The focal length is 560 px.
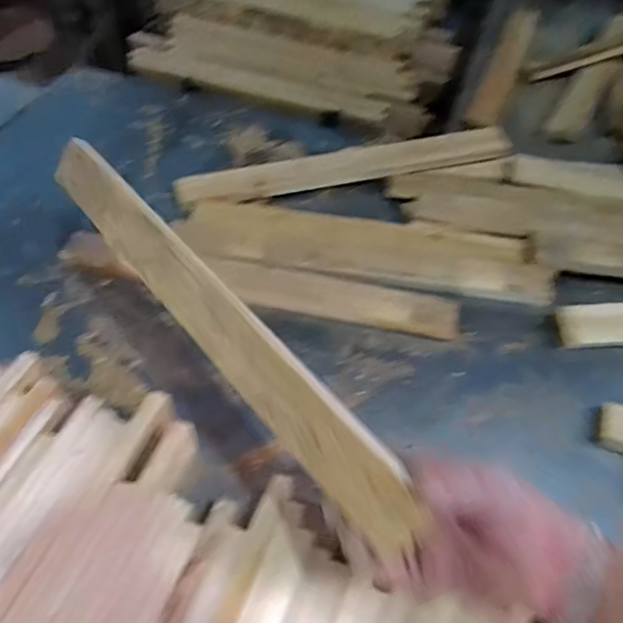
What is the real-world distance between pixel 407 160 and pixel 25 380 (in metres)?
0.611

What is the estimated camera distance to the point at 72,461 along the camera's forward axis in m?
0.517

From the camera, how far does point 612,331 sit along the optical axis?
0.706 m

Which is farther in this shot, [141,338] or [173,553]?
[141,338]

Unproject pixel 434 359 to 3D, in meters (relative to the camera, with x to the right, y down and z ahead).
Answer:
(0.148, 0.058, 0.677)

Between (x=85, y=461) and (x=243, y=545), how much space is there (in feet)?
0.546

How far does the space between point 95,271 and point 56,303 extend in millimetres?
62

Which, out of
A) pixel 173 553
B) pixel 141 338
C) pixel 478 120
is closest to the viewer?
pixel 173 553

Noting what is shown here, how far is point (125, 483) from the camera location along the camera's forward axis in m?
0.505

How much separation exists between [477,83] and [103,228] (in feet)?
2.697

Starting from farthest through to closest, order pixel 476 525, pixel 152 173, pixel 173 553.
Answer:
pixel 152 173
pixel 173 553
pixel 476 525

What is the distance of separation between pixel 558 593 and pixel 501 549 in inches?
1.73

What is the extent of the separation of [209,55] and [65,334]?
28.11 inches

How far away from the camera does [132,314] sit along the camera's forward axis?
695 millimetres

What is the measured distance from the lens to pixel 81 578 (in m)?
0.459

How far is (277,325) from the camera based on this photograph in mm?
681

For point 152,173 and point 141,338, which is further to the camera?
point 152,173

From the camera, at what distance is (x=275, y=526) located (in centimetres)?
49.0

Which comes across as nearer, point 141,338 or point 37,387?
point 37,387

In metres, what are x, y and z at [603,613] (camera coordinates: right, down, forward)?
(0.182, 0.189, 0.351)

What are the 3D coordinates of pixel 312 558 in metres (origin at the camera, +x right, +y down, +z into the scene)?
(0.001, 0.209, 0.476)

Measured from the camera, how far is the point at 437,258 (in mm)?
760

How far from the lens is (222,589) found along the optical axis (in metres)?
0.461
